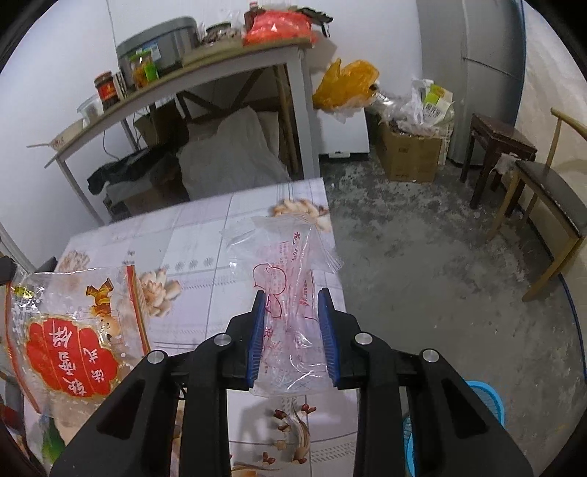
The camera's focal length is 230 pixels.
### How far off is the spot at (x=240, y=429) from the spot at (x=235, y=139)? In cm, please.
115

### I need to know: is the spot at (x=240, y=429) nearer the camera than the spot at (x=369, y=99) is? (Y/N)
Y.

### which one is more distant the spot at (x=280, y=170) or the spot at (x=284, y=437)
spot at (x=280, y=170)

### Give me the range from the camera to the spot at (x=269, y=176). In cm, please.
117

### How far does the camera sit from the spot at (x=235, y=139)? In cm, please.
104

